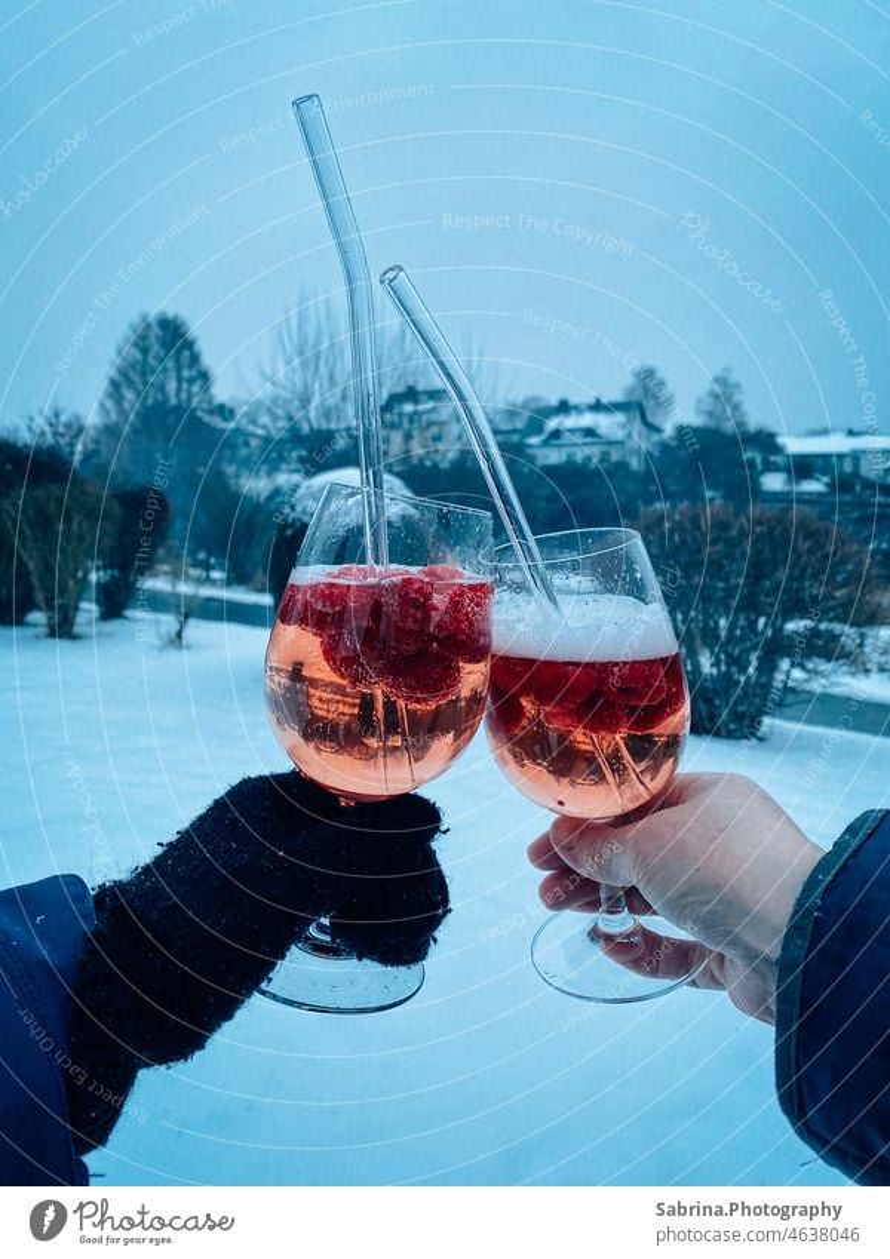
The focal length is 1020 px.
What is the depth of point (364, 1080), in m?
0.437
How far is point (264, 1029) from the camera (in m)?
0.436
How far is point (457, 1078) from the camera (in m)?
0.448
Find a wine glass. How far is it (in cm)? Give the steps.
Position in the image: (377, 685)
Edge pixels: (333, 1010), (404, 499)
Apparent size = sqrt((404 - 333)^2 + (1010 - 499)^2) = 516 px
Physical size: about 19.1 cm
Distance from the camera = focal length * physical size / apparent size = 1020 * 19.1 / 516 = 37.8 cm
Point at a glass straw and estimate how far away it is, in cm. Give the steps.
Position in the image: (356, 316)
Edge pixels: (316, 98), (383, 565)
Apparent size = sqrt((383 - 316)^2 + (565 - 98)^2) = 472 px
Physical size: about 16.6 cm
Distance from the camera = focal length * physical size / apparent size = 1020 * 16.6 / 472 = 35.9 cm
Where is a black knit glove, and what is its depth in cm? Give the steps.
Position in the image: (239, 924)
Edge pixels: (73, 1040), (426, 800)
Apparent size = sqrt((426 - 73)^2 + (1040 - 800)^2) = 427 px
Physical size: about 17.8 cm
Distance from the camera = focal length * physical size / apparent size = 1020 * 17.8 / 427 = 42.5 cm
